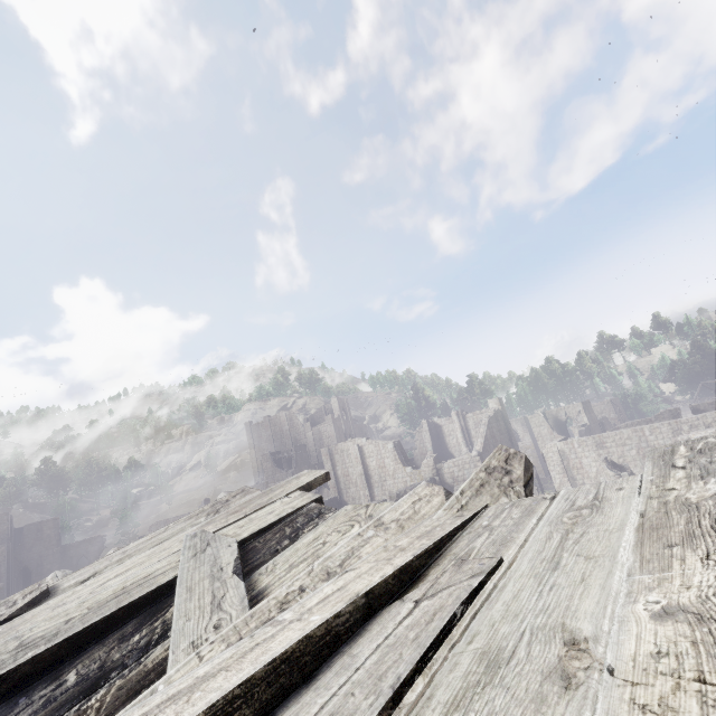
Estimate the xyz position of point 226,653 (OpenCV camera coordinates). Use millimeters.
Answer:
(-677, 1523, 1843)

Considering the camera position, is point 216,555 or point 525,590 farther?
point 216,555

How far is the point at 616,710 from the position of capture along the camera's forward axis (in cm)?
88

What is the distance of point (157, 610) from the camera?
10.4 ft

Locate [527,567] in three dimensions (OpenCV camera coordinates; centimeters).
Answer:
(85, 105, 180)

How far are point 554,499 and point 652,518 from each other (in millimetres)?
905

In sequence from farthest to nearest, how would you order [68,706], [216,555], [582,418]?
[582,418]
[216,555]
[68,706]

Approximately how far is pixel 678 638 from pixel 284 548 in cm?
339

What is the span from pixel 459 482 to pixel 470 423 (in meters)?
10.8

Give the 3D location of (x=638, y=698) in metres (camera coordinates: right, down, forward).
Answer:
(0.69, 0.84, 0.89)

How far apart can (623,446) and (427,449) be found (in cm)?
2149

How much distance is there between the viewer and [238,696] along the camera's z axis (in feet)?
4.65

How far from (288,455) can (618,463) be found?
4839 centimetres

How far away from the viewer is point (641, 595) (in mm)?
1245

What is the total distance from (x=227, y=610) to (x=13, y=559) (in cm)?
7636

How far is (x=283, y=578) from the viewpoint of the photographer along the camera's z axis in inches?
125

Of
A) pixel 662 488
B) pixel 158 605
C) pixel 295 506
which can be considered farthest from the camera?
pixel 295 506

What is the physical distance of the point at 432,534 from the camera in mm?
2742

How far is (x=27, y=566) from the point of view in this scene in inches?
2115

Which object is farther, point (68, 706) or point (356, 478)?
point (356, 478)

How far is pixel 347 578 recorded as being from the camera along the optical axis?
237 centimetres

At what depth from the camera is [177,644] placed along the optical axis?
255cm

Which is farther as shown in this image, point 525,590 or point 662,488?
point 662,488
